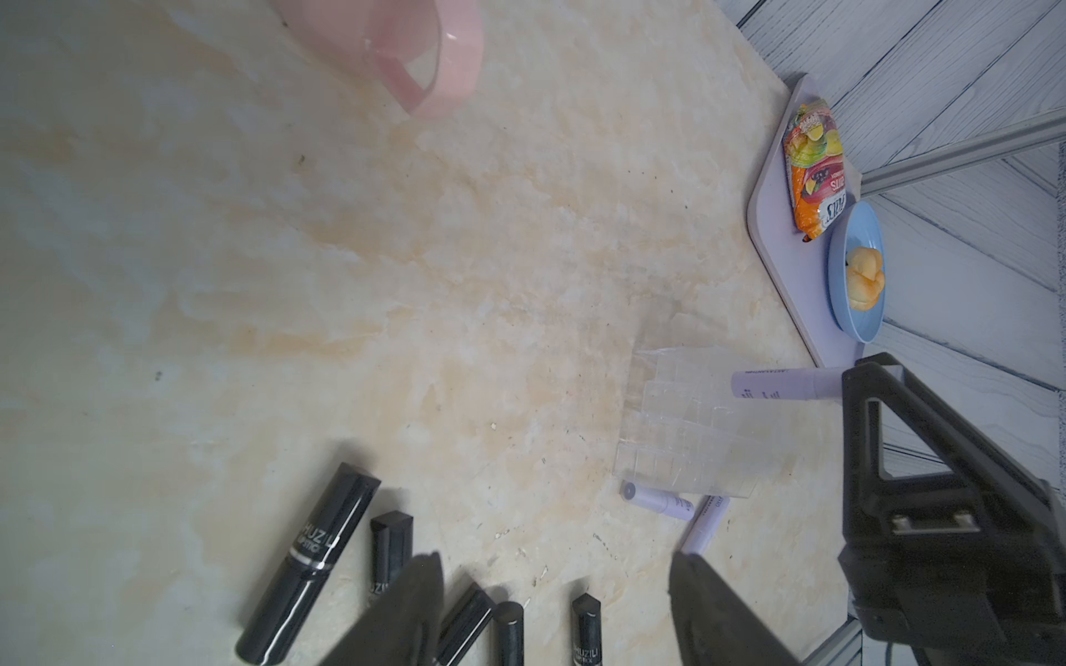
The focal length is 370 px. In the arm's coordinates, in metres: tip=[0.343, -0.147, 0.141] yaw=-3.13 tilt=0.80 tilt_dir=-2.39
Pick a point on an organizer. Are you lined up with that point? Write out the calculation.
Organizer: pixel (686, 439)
Where the gripper would land, going straight down: (400, 464)
Gap right in the image ≈ 0.249 m
Gap up in the image ≈ -0.015 m, ignoring height (the point only appears above the landing spot because of the viewpoint)
Image right, in the arm's axes = (cos(yaw), sin(yaw)) = (cos(-3.13), sin(-3.13)) = (-1.000, -0.012)
Image up, in the arm's axes = (-sin(yaw), cos(yaw)) = (0.012, -1.000)
Move = gap right × image right + gap up × image up = 0.249 × (-1.000, -0.012) + (-0.015) × (0.012, -1.000) = (-0.249, 0.012) m
New position = tip + move = (0.343, -0.147) + (-0.249, 0.012) = (0.094, -0.135) m
Length of the move = √((-0.249)² + 0.012²) = 0.249 m
Lined up (within 0.02 m)? 0.249 ≥ 0.02, so no
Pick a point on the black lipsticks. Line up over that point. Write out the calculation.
Black lipsticks: pixel (308, 554)
Where the gripper would land, going straight down: (400, 464)
Gap right in the image ≈ -0.041 m
Gap up in the image ≈ -0.027 m
Image right, in the arm's axes = (cos(yaw), sin(yaw)) = (cos(-3.13), sin(-3.13)) = (-1.000, -0.012)
Image up, in the arm's axes = (-sin(yaw), cos(yaw)) = (0.012, -1.000)
Move = gap right × image right + gap up × image up = -0.041 × (-1.000, -0.012) + (-0.027) × (0.012, -1.000) = (0.041, 0.027) m
New position = tip + move = (0.343, -0.147) + (0.041, 0.027) = (0.384, -0.120) m
Length of the move = √(0.041² + 0.027²) = 0.049 m
Already lined up (within 0.02 m)? 0.049 ≥ 0.02, so no
